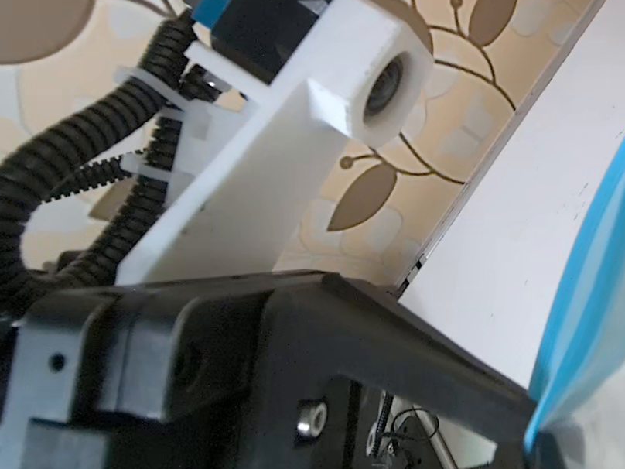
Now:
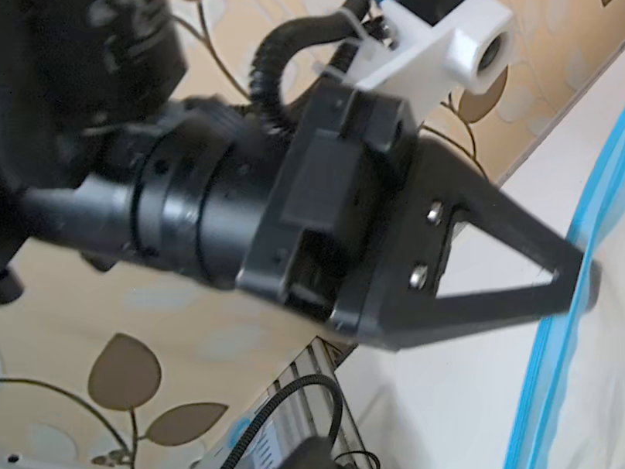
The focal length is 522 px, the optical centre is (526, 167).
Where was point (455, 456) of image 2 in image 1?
hidden
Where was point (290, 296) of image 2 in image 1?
moved
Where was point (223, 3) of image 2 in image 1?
out of view
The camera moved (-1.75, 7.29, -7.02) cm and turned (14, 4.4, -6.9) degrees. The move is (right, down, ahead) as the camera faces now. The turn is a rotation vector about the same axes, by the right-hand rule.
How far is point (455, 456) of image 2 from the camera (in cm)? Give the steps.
In image 1: hidden, so can't triangulate
Depth by eye ≈ 52.0 cm
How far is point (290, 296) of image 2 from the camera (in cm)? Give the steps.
In image 1: it moved, so can't triangulate
Depth by eye ≈ 14.8 cm
